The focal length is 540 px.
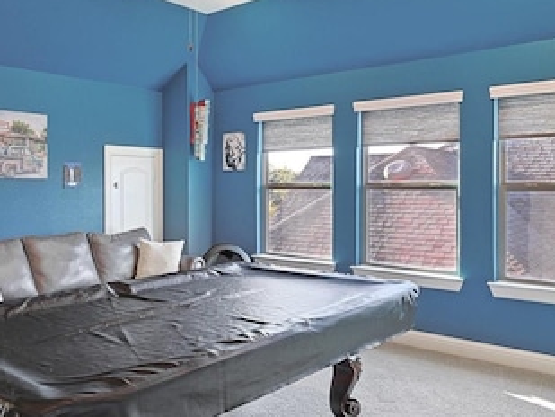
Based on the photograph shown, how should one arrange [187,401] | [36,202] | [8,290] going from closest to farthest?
[187,401], [8,290], [36,202]

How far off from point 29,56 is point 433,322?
170 inches

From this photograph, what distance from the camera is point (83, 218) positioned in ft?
17.4

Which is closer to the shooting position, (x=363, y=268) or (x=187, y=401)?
(x=187, y=401)

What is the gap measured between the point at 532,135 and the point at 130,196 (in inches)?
150

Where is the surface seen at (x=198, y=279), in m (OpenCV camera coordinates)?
(-0.52, 0.45, 3.39)

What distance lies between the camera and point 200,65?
600 centimetres

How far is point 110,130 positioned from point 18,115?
1.06 metres

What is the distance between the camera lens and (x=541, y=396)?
3.97 m

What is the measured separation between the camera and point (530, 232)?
4632 mm

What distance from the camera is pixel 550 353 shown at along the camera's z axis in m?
4.46

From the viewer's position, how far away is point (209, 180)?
6.34m

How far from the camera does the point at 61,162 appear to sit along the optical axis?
508 cm

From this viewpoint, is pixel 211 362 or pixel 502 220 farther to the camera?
pixel 502 220

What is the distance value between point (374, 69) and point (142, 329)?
375 cm

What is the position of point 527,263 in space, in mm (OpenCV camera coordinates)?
(1934, 429, 4649)

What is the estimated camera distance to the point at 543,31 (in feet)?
14.3

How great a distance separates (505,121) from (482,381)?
6.69 feet

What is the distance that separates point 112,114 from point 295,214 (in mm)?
2251

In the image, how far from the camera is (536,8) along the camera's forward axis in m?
4.22

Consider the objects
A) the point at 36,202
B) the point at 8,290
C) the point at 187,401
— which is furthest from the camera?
the point at 36,202

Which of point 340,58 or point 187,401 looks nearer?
point 187,401

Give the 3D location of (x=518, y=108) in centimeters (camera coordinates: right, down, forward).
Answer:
(186, -80, 460)
